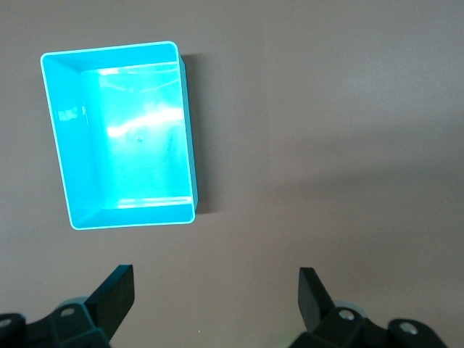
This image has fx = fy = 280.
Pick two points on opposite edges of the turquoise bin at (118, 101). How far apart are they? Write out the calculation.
True size ≈ 32.4 cm
Edges: (111, 47), (129, 225)
Apparent size = √((129 − 111)² + (225 − 47)²) = 179 px
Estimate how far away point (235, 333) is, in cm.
67.2
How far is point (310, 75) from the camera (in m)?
0.565
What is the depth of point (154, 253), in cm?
64.1
